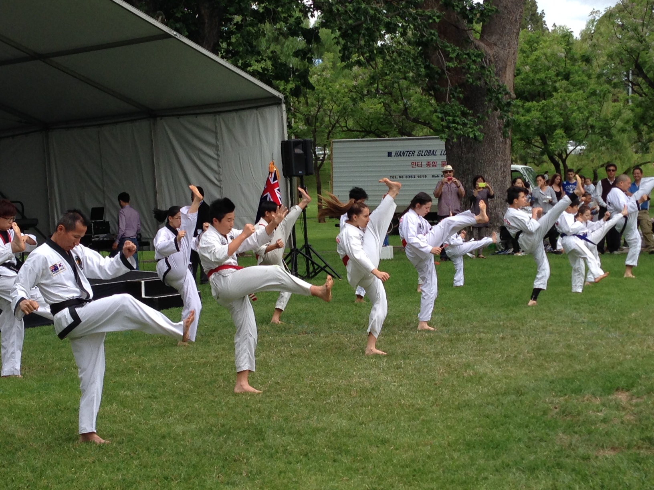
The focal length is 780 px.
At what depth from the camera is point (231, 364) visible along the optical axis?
28.0ft

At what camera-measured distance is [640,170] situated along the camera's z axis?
49.3 feet

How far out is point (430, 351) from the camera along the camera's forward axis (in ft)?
28.6

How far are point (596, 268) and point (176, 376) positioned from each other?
7.56 meters

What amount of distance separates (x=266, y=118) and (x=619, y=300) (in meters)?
7.80

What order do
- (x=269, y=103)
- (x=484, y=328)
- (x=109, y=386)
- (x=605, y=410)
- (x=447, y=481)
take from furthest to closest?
(x=269, y=103) → (x=484, y=328) → (x=109, y=386) → (x=605, y=410) → (x=447, y=481)

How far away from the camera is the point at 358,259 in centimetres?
842

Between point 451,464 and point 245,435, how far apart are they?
167 cm

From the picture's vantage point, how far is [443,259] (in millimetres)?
17594

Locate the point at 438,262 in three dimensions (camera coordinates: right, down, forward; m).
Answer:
(2.39, 0.38, 16.75)

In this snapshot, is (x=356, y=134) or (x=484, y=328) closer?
(x=484, y=328)

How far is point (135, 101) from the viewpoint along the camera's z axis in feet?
54.9

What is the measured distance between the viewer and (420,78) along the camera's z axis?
17641mm

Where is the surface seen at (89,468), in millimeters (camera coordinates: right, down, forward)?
(-1646, 1551, 5410)

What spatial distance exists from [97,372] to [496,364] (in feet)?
13.2

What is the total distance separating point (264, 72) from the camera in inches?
790

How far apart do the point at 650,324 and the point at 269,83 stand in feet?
42.4

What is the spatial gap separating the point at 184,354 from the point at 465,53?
1080 cm

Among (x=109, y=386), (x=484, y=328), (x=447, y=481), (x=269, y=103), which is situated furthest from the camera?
(x=269, y=103)

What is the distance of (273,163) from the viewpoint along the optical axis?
48.2ft

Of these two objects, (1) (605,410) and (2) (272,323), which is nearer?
(1) (605,410)

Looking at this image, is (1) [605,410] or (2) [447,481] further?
(1) [605,410]

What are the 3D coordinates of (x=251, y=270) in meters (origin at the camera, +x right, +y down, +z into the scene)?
(-0.66, 0.22, 6.90)
